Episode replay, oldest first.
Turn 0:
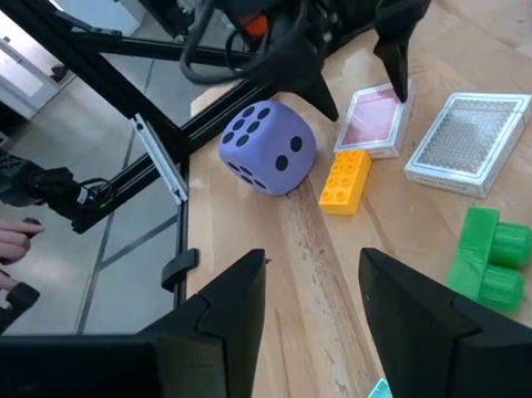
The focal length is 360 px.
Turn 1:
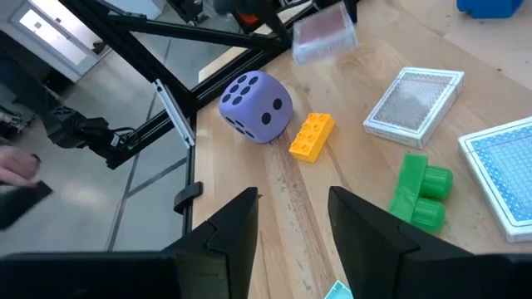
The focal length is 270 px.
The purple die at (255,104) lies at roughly thirty-six centimetres from the camera.
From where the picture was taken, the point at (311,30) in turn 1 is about thirty centimetres away.
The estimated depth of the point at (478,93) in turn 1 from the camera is twenty-seven centimetres.
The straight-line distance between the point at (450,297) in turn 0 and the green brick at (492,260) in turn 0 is nineteen centimetres.
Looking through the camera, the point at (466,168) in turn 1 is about twenty-four centimetres away.
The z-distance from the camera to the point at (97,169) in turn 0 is three hundred thirty-eight centimetres.
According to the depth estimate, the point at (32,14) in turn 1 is four hundred forty-eight centimetres from the camera.
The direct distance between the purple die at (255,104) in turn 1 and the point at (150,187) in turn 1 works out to two hundred sixteen centimetres.
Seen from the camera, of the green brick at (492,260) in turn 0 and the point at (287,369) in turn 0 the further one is the point at (287,369) in turn 0.
